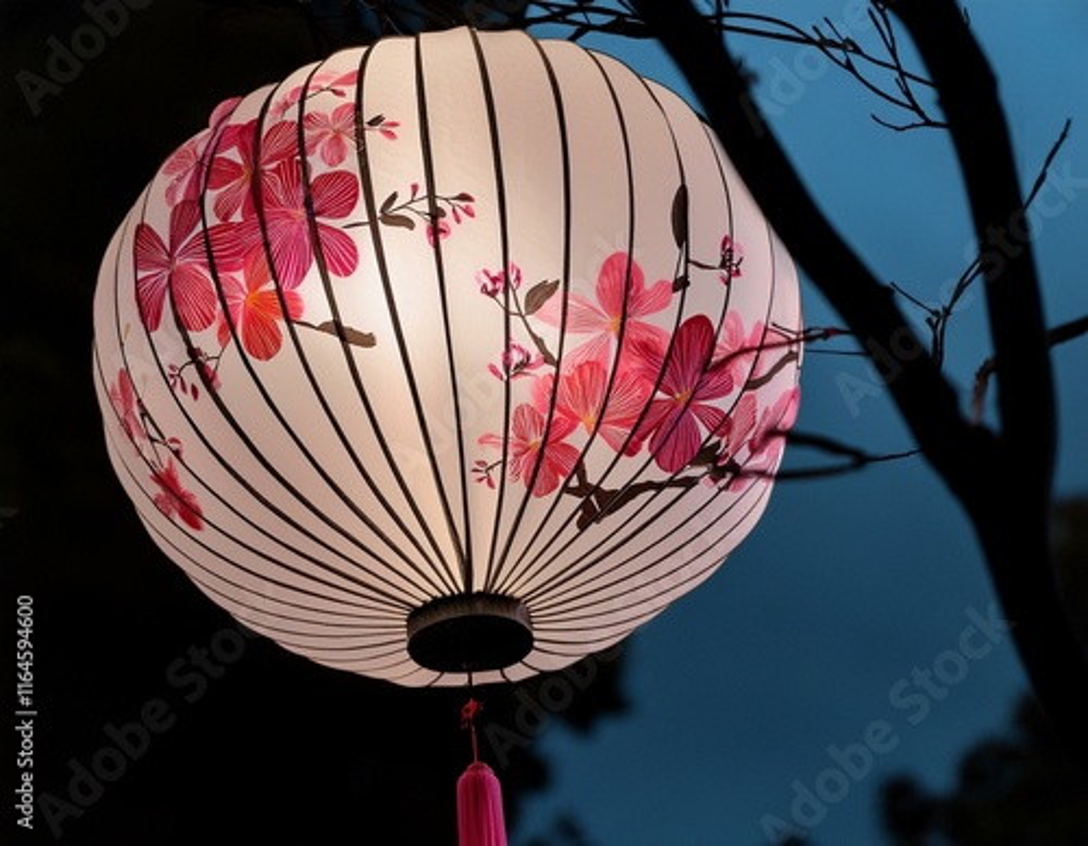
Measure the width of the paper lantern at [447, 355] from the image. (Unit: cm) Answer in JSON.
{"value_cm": 39.6}
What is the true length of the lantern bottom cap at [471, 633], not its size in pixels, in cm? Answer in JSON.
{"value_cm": 7.4}
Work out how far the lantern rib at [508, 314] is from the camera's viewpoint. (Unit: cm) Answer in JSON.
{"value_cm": 119.3}
